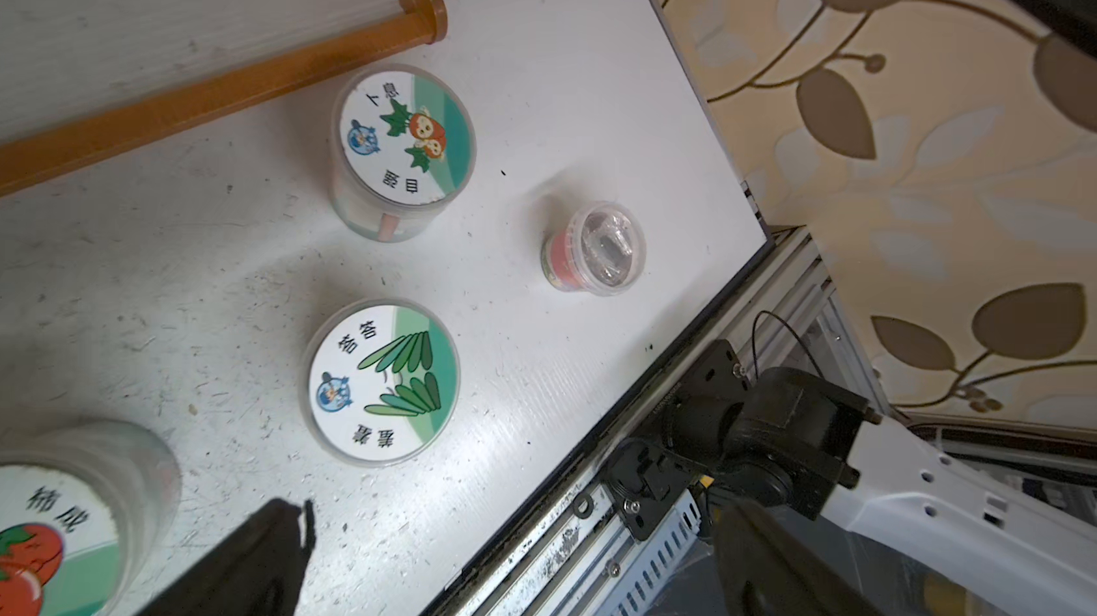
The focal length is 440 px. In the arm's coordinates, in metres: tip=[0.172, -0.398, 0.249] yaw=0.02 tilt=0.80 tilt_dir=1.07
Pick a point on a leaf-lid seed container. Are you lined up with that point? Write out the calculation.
Leaf-lid seed container: at (382, 382)
Going straight down, the gripper lands at: (382, 435)
Gap right in the image ≈ -0.001 m
Gap up in the image ≈ 0.025 m
Image right, in the arm's axes = (cos(yaw), sin(yaw)) = (cos(0.02), sin(0.02)) = (1.000, 0.020)
Image up, in the arm's axes = (-sin(yaw), cos(yaw)) = (-0.020, 1.000)
Move = gap right · image right + gap up · image up = -0.001 · (1.000, 0.020) + 0.025 · (-0.020, 1.000) = (-0.002, 0.025) m
New position = tip + move = (0.172, -0.398) + (-0.002, 0.025) = (0.170, -0.373) m
Distance to move = √((-0.002)² + 0.025²) = 0.025 m
Lined up (within 0.02 m)? 0.025 ≥ 0.02, so no
